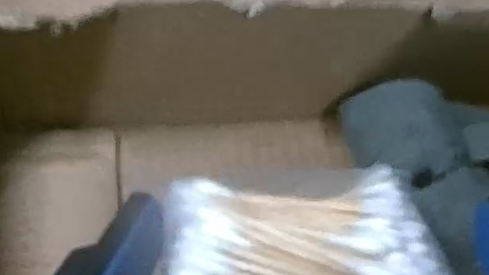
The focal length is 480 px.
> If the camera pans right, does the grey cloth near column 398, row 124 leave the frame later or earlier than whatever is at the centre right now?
later
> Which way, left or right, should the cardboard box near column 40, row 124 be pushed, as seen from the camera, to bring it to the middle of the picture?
right
